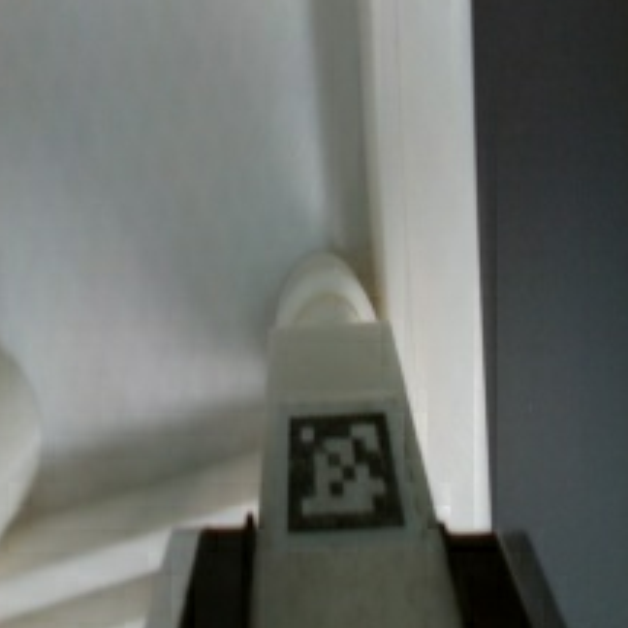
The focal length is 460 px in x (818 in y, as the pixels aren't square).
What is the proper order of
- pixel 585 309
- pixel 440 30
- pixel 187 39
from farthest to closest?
pixel 585 309 > pixel 187 39 > pixel 440 30

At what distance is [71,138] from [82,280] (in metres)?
0.03

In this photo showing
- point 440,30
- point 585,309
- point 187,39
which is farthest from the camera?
point 585,309

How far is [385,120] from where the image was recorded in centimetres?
12.4

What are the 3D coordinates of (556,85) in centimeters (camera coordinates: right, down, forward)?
(8.2, -4.3, 15.5)

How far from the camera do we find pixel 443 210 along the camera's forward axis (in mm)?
128

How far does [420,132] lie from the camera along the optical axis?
125mm

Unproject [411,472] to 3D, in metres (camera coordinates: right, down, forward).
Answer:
(0.018, 0.016, 0.083)

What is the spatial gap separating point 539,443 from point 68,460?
0.17 metres

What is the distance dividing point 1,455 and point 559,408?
7.23 inches

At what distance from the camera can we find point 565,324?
164 mm

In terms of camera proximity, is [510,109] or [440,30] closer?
[440,30]

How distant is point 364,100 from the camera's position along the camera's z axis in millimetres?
146

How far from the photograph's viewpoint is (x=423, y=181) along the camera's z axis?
0.13m

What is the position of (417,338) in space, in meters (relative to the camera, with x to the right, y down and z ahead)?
(0.030, 0.004, 0.132)

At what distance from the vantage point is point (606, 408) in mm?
169

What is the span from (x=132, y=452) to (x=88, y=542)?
0.02m

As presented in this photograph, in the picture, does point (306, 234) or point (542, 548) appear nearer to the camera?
point (306, 234)

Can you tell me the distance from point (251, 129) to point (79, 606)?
0.10 m

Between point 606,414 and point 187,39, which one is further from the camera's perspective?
point 606,414

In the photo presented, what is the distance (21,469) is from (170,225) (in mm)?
62

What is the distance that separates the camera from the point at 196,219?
0.15m

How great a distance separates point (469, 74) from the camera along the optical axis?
125 mm
